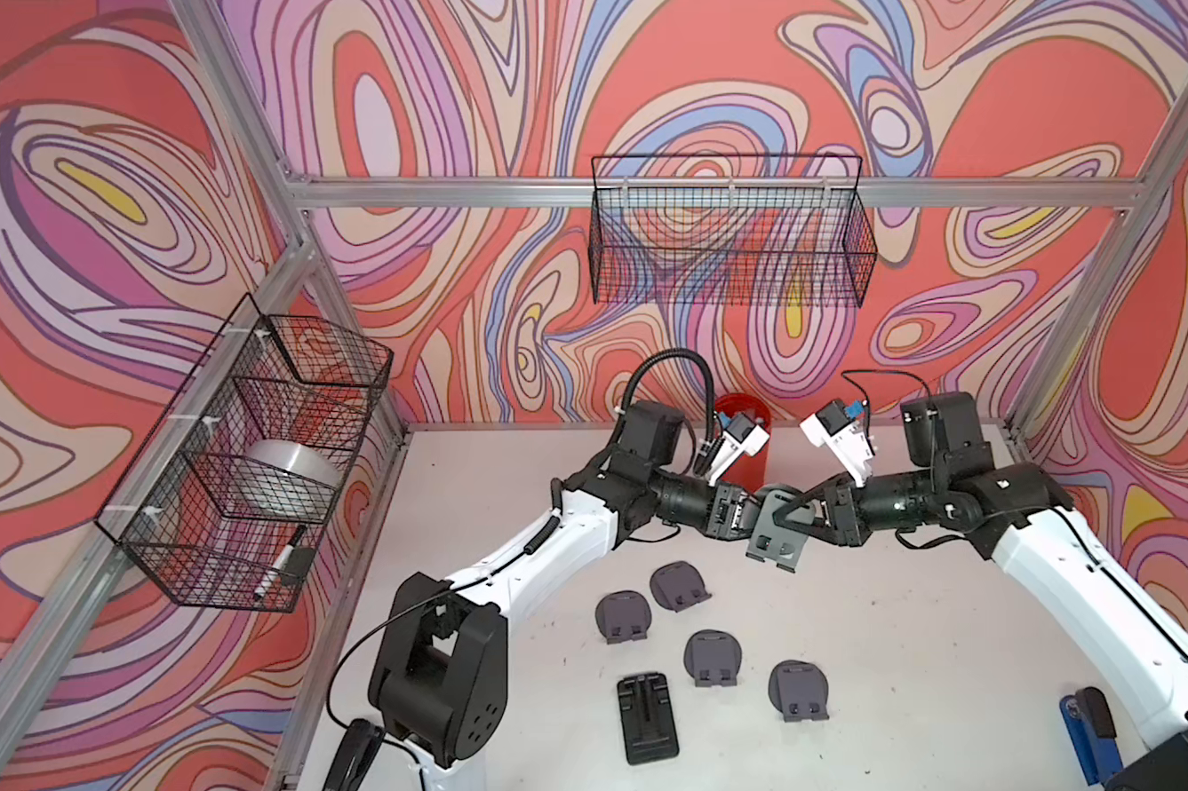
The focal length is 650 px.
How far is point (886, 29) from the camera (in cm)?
79.3
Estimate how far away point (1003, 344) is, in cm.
114.3
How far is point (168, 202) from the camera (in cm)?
71.5
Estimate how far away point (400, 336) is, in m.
1.109
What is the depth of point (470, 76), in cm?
82.3
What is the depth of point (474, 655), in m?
0.478
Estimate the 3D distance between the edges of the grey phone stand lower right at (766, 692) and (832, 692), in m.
0.089
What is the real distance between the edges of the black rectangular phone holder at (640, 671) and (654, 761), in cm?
11.4
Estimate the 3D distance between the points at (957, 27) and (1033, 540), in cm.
66.3
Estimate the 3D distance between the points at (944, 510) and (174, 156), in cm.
89.8
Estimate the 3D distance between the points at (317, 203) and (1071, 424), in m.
1.230
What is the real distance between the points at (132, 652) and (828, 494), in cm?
73.9
